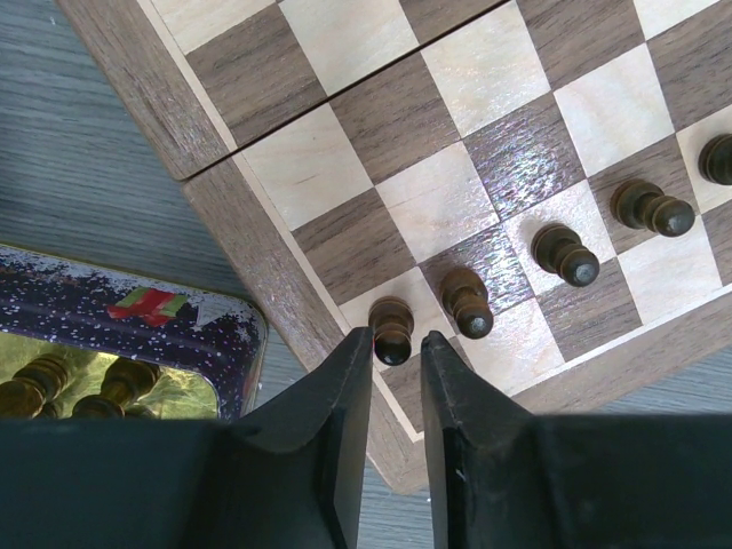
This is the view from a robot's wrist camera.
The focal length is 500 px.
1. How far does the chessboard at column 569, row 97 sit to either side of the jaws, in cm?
5 centimeters right
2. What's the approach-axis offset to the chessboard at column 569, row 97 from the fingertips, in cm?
Roughly 6 centimeters
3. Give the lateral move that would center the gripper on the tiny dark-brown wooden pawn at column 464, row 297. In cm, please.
2 centimeters right
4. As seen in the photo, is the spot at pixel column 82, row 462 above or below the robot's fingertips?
Below
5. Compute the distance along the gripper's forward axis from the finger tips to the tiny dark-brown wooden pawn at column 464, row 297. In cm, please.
Roughly 1 centimeter
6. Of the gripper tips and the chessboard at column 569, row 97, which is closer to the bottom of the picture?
The gripper tips
